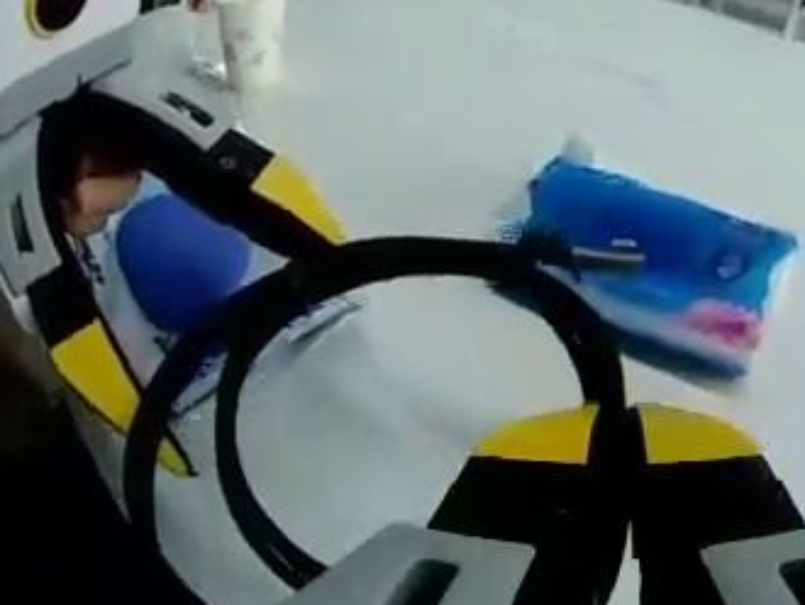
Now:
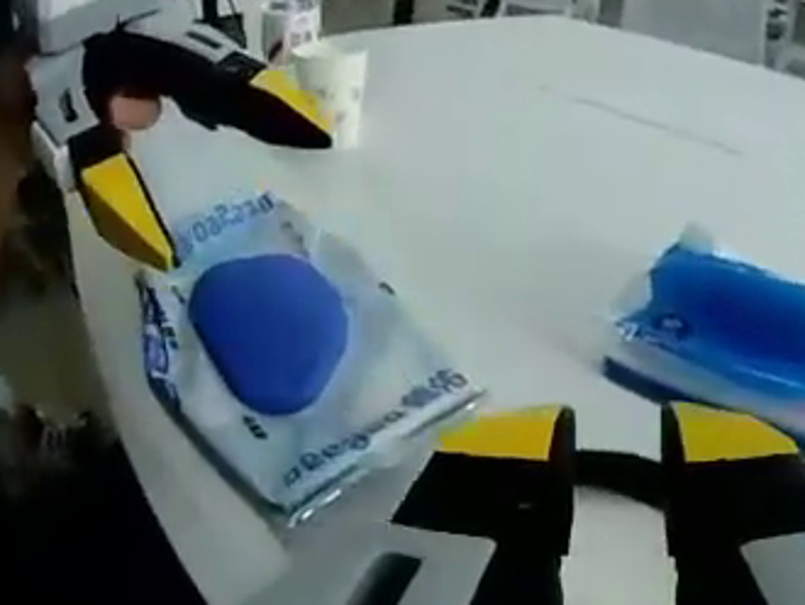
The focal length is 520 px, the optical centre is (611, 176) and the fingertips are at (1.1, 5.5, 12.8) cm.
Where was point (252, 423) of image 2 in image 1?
[161, 341]
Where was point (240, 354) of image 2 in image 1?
[156, 287]
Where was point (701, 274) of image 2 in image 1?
[580, 186]
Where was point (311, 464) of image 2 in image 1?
[204, 372]
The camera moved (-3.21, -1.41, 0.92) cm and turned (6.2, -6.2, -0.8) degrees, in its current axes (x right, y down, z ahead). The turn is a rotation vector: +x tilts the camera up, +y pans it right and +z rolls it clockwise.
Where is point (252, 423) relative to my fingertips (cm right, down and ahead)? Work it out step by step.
Same point in image 1: (161, 341)
Lens distortion: too large to triangulate
Depth by eye ≈ 15.2 cm
Right of the camera ≈ -14.3 cm
Down from the camera ≈ 9.8 cm
Offset = (right, down, depth) − fingertips = (-14.3, 9.8, 15.2) − (1.1, 5.5, 12.8) = (-15.4, 4.3, 2.4) cm
Is that point where the fingertips would close? no
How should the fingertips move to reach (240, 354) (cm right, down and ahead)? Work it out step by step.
Same point in image 1: (156, 287)
Lens distortion: too large to triangulate
Depth by eye ≈ 17.9 cm
Right of the camera ≈ -16.7 cm
Down from the camera ≈ 8.0 cm
Offset = (right, down, depth) − fingertips = (-16.7, 8.0, 17.9) − (1.1, 5.5, 12.8) = (-17.8, 2.5, 5.1) cm
Is that point where the fingertips would close? no
